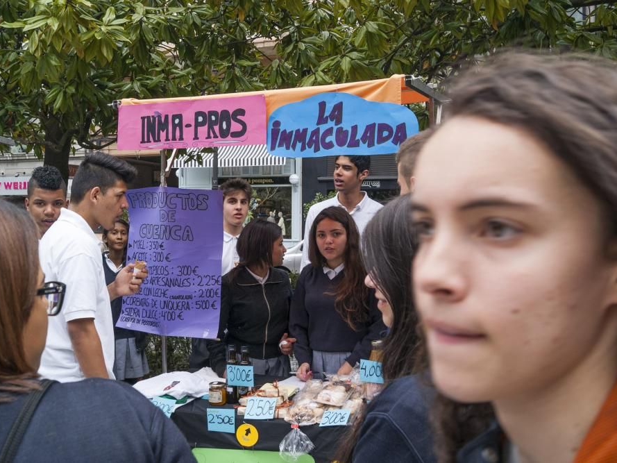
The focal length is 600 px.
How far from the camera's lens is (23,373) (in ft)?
4.57

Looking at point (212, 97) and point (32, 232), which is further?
point (212, 97)

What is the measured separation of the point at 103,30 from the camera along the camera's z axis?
5.10m

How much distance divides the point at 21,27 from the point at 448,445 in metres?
6.08

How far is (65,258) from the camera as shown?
119 inches

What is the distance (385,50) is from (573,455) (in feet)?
18.6

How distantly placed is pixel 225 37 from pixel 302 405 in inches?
187

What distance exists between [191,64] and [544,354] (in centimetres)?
646

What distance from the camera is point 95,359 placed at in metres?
2.94

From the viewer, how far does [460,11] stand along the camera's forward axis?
5982 millimetres

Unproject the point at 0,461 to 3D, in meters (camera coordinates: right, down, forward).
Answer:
(-0.63, 0.47, 1.23)

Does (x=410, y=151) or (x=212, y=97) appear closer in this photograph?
(x=410, y=151)

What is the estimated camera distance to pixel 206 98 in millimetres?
4291

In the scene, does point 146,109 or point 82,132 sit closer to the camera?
point 146,109

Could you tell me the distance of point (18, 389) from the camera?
132cm

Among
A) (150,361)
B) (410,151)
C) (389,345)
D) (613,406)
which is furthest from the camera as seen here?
(150,361)

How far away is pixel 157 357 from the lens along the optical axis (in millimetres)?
6166

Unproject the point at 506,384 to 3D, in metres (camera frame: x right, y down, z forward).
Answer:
(0.24, 0.19, 0.74)

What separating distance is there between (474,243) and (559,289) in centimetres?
11

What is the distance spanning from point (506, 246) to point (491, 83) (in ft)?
0.78

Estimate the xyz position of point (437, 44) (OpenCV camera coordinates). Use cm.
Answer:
(130, -188, 607)

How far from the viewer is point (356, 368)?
3.83 metres

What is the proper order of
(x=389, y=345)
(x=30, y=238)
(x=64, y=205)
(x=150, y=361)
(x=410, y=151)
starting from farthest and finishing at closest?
(x=150, y=361), (x=64, y=205), (x=410, y=151), (x=389, y=345), (x=30, y=238)
